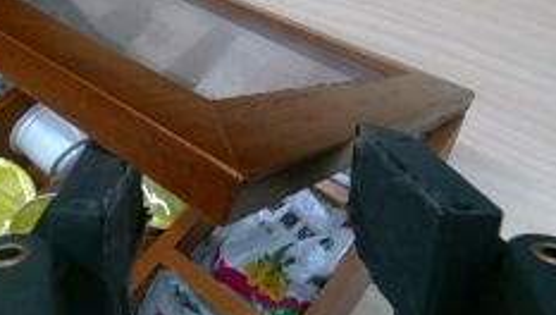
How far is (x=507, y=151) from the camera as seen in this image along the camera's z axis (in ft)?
0.962

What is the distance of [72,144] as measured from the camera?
9.55 inches

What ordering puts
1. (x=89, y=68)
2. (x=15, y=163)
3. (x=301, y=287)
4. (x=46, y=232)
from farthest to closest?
(x=15, y=163) > (x=301, y=287) > (x=89, y=68) > (x=46, y=232)

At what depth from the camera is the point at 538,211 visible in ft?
0.894

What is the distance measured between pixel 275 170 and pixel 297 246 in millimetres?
136

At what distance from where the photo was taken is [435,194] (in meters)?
0.077

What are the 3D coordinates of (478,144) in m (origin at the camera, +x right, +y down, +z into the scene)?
(0.106, -0.008, 0.297)

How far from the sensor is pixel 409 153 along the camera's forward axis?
0.293 ft

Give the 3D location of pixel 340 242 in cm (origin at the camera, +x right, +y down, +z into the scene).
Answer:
(2.4, 3.3, 21.3)

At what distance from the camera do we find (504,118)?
30.6cm

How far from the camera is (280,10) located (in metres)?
0.365

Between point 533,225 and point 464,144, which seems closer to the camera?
point 533,225

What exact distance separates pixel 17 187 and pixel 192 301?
0.377ft

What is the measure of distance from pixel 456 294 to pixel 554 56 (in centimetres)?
30.3

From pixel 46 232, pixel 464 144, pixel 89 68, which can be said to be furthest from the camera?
pixel 464 144

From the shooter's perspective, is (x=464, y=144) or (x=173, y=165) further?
(x=464, y=144)

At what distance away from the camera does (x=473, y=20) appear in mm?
353

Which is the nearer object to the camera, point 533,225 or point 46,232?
point 46,232

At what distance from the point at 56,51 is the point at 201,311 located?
0.442ft

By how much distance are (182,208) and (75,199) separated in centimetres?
14.7

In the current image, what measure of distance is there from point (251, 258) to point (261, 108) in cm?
11.7

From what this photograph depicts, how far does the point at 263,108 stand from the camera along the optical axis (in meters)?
0.106

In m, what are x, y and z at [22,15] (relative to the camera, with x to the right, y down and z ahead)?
(-0.063, -0.035, 0.119)
